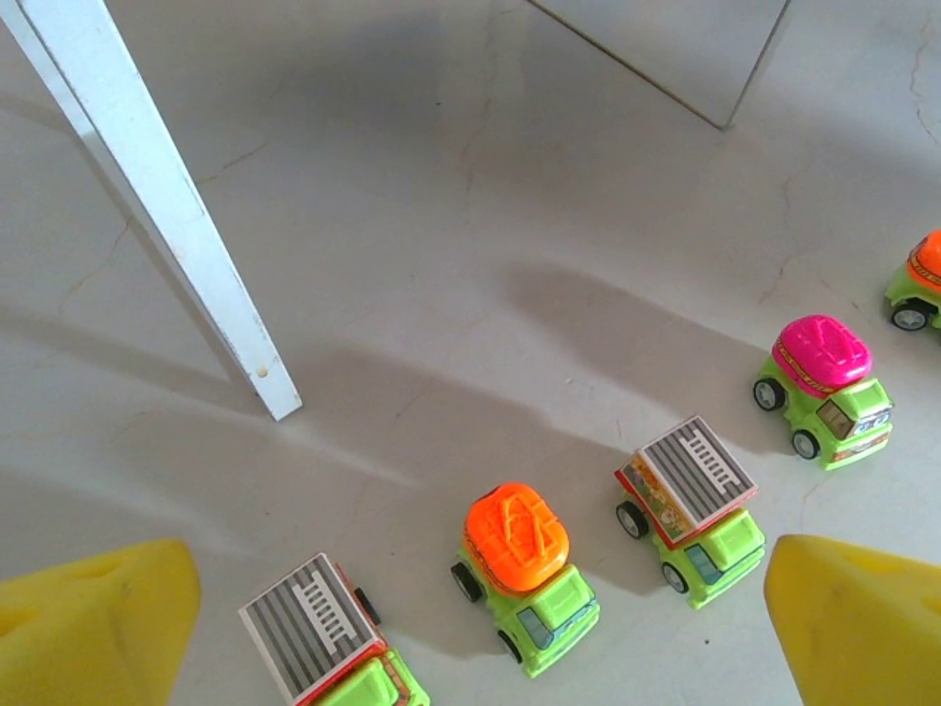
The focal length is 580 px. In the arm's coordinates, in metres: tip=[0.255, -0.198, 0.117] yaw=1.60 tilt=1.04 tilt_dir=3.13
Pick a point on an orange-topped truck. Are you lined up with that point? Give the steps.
Orange-topped truck: pixel (530, 567)
Going straight down, the gripper lands at: (459, 650)
Gap right in the image ≈ 0.019 m
Gap up in the image ≈ 0.017 m
Image right, in the arm's axes = (cos(yaw), sin(yaw)) = (cos(1.60), sin(1.60)) = (-0.029, 1.000)
Image up, in the arm's axes = (-sin(yaw), cos(yaw)) = (-1.000, -0.029)
Move = gap right × image right + gap up × image up = 0.019 × (-0.029, 1.000) + 0.017 × (-1.000, -0.029) = (-0.018, 0.019) m
Target = tip + move = (0.255, -0.198) + (-0.018, 0.019) = (0.237, -0.179) m
Length of the move = √((-0.018)² + 0.019²) = 0.026 m
Lined up (within 0.02 m)? 0.026 ≥ 0.02, so no
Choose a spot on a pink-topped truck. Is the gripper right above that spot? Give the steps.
Pink-topped truck: pixel (827, 387)
Going straight down, the gripper lands at: (459, 650)
Gap right in the image ≈ 0.129 m
Gap up in the image ≈ 0.079 m
Image right, in the arm's axes = (cos(yaw), sin(yaw)) = (cos(1.60), sin(1.60)) = (-0.029, 1.000)
Image up, in the arm's axes = (-sin(yaw), cos(yaw)) = (-1.000, -0.029)
Move = gap right × image right + gap up × image up = 0.129 × (-0.029, 1.000) + 0.079 × (-1.000, -0.029) = (-0.083, 0.127) m
Target = tip + move = (0.255, -0.198) + (-0.083, 0.127) = (0.172, -0.071) m
Length of the move = √((-0.083)² + 0.127²) = 0.152 m
Lined up (within 0.02 m)? 0.152 ≥ 0.02, so no
